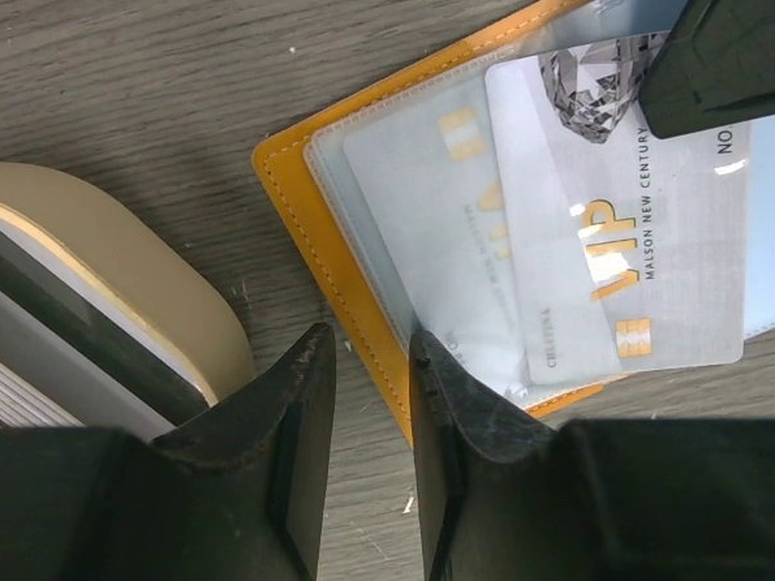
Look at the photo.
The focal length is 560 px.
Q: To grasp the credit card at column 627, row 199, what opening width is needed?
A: 56 mm
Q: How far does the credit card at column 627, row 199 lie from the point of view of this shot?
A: 136 mm
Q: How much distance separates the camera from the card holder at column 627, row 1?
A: 125 mm
